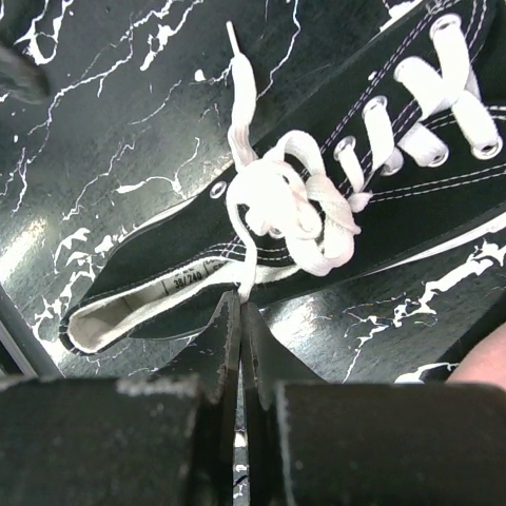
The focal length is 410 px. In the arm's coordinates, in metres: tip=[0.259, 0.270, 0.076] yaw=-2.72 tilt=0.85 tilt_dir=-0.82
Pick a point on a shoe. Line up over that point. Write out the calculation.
Shoe: pixel (436, 139)
Going straight down, the gripper lands at: (287, 284)
Error right in the picture: about 0.065 m
Error up in the picture: about 0.059 m
Picture right, in the arm's axes = (cos(yaw), sin(yaw)) = (cos(-2.72), sin(-2.72)) = (-0.912, -0.409)
Picture up, in the arm's axes = (-sin(yaw), cos(yaw)) = (0.409, -0.912)
Move = error right * picture right + error up * picture up = 0.065 * (-0.912, -0.409) + 0.059 * (0.409, -0.912) = (-0.035, -0.080) m
Target = tip + move = (0.259, 0.270) + (-0.035, -0.080) = (0.224, 0.190) m
Distance to move = sqrt((-0.035)^2 + (-0.080)^2) = 0.087 m
Already lined up (within 0.02 m)? 0.087 >= 0.02, so no
